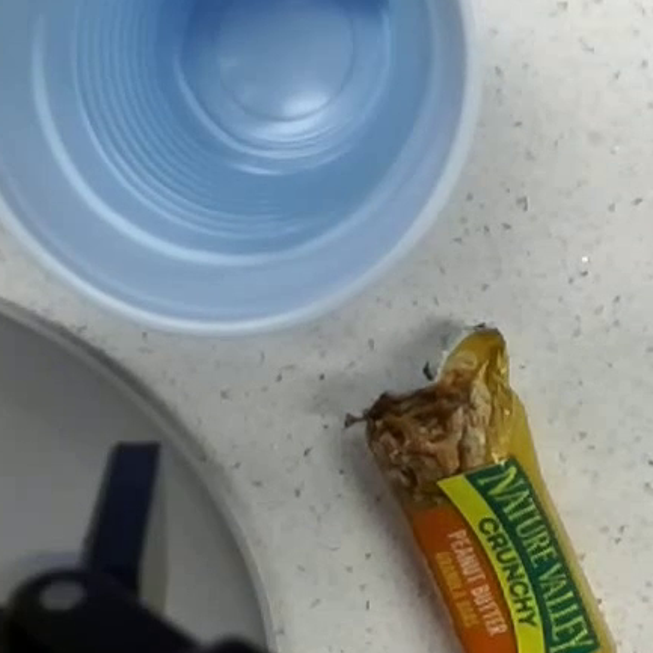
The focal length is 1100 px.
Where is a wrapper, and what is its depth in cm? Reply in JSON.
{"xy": [448, 438], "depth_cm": 30.0}
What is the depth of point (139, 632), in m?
0.105
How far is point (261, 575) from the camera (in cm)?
34.6
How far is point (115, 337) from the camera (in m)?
0.328
